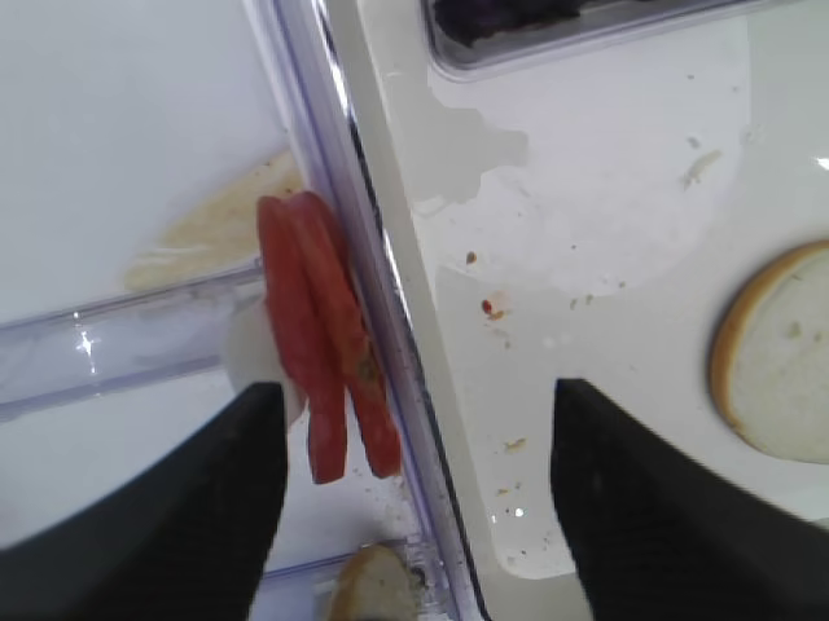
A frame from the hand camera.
Input: The tomato slices at <324, 349> on the left side of the tool?
Output: Yes.
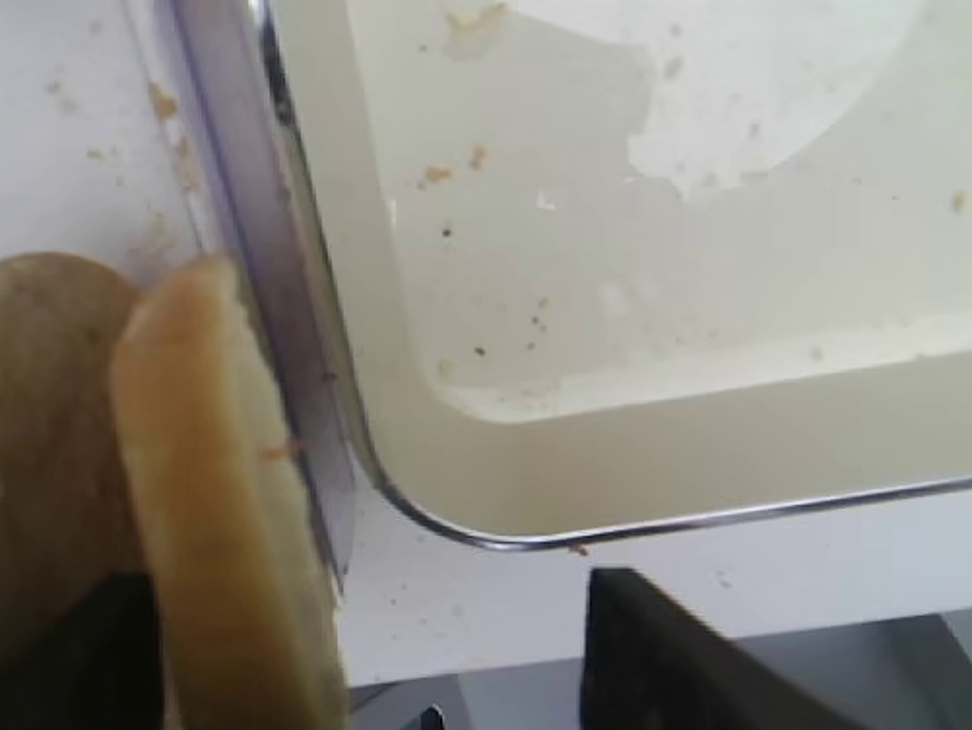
Input: The bun halves at <216, 622> on the left side of the tool?
Output: Yes.
